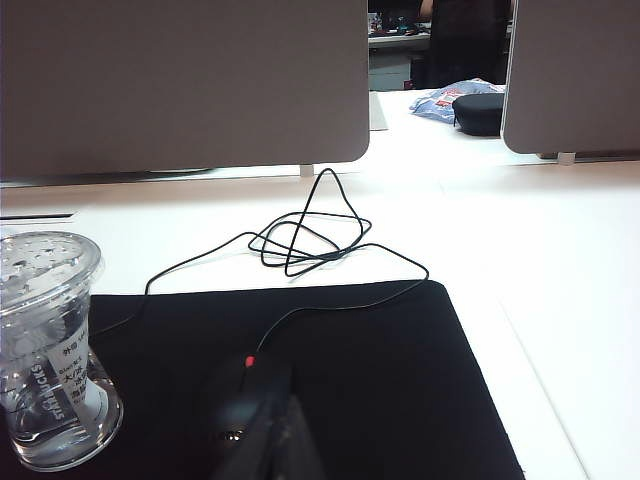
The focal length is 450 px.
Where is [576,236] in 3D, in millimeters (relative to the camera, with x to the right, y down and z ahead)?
(273, -2, 498)

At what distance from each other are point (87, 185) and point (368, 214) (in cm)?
48.4

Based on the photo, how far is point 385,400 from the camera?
304mm

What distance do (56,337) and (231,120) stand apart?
0.51 m

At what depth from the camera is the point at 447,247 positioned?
1.625 ft

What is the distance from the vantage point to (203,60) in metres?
0.65

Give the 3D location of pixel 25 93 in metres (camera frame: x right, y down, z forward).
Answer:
(-0.447, -0.216, 0.679)

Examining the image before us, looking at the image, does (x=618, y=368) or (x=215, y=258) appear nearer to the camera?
(x=618, y=368)

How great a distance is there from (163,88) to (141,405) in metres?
0.50

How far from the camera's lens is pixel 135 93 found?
673 mm

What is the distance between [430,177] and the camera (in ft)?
2.27

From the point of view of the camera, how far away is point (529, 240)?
49.8 centimetres

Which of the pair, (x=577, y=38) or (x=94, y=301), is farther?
(x=577, y=38)

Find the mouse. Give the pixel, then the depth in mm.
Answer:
(240, 404), 270 mm

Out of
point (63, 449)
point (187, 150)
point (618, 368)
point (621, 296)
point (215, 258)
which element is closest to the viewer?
point (63, 449)

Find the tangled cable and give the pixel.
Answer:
(311, 235)

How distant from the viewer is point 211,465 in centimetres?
25.8

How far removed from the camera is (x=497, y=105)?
0.87 meters

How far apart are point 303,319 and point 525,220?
312mm
